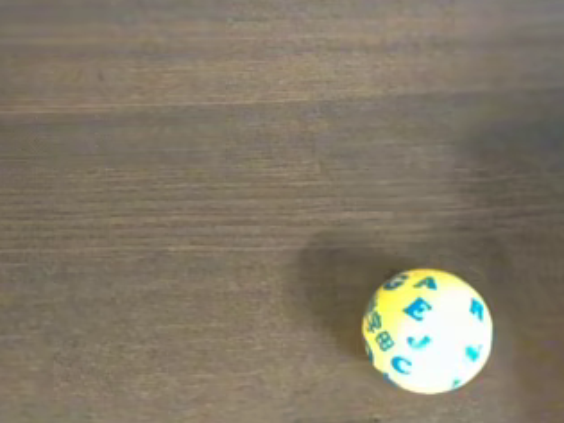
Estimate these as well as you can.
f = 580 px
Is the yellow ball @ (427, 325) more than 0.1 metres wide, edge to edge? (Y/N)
N.
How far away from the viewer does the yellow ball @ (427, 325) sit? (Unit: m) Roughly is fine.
About 0.29 metres.
